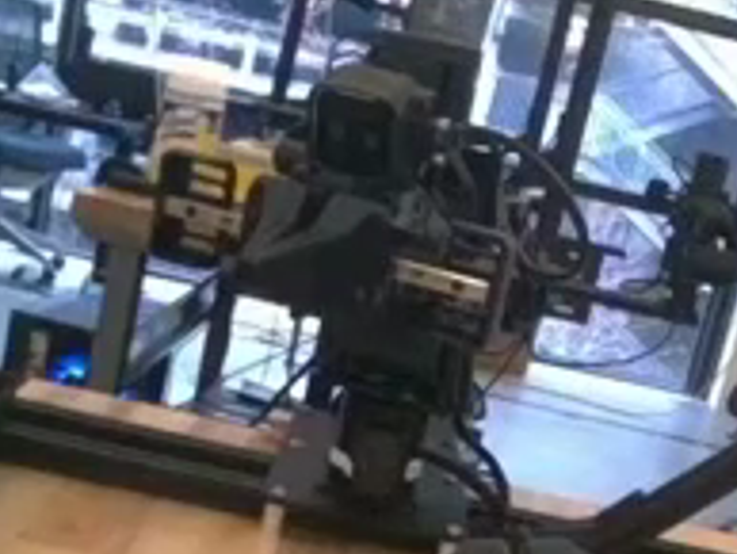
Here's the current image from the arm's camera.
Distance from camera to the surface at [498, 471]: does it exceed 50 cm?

yep

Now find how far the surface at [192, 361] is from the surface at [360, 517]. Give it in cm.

271.5

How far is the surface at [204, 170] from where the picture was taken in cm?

64.7

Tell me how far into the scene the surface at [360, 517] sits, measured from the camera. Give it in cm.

73.7

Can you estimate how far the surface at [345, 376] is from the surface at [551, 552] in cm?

66.1

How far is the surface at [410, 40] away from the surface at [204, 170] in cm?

12.9

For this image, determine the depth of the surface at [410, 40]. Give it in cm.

66.7

